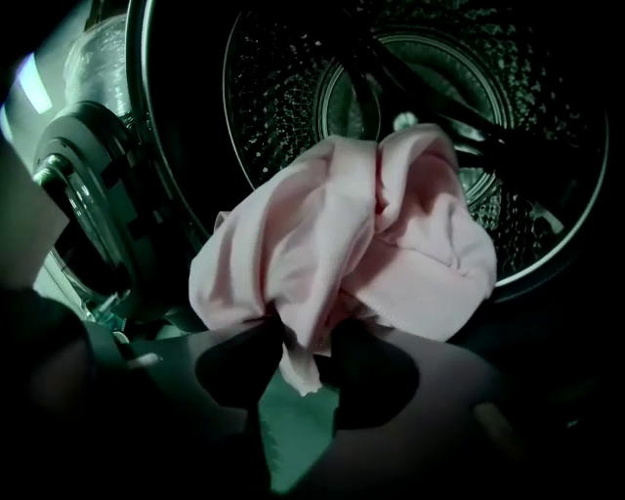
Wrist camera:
Depth-wise, which is further back, pixel (x=327, y=116) or pixel (x=301, y=111)?
Answer:
Pixel (x=327, y=116).
How far is pixel (x=365, y=133) from me, looking through this camera? (Unit: cm)
Answer:
32.1 centimeters.
What's the camera's distance to pixel (x=348, y=114)? (Unit: cm)
Answer:
32.1 centimeters.
Could you tell me how far apart pixel (x=301, y=111) and pixel (x=365, y=133) really are? (Unit: cm)
Answer:
18.2 centimeters.
